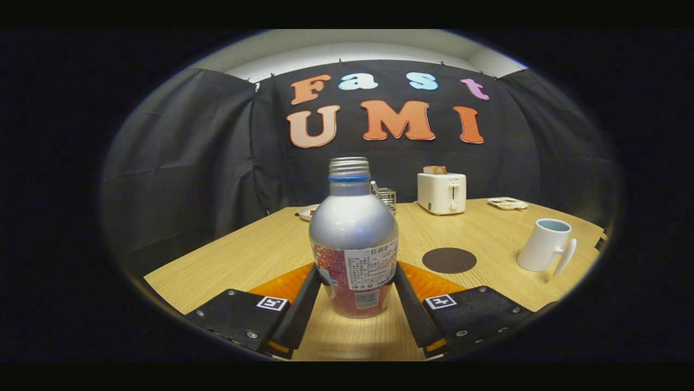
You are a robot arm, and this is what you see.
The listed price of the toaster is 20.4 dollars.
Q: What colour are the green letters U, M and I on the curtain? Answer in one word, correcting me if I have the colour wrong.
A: Orange
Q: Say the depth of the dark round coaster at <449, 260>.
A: 266 mm
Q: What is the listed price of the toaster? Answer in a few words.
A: 20.4 dollars
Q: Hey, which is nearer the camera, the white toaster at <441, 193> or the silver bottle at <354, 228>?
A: the silver bottle
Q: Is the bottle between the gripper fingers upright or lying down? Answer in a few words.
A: It is upright
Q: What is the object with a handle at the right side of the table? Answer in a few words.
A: A white mug
